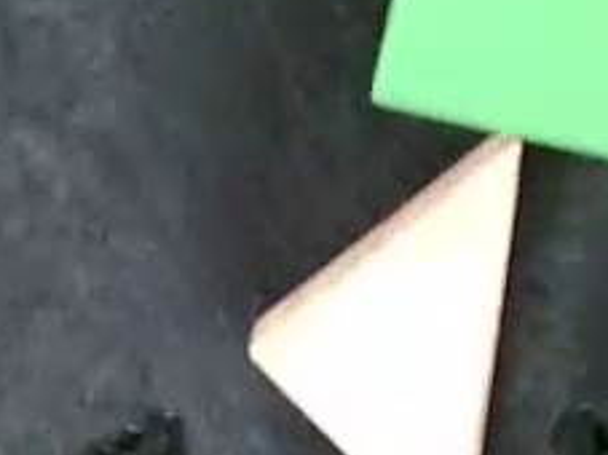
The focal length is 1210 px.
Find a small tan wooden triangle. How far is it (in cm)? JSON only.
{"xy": [378, 346], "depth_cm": 12.2}
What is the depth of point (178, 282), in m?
0.13
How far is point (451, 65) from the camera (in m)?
0.11
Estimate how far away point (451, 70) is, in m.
0.11
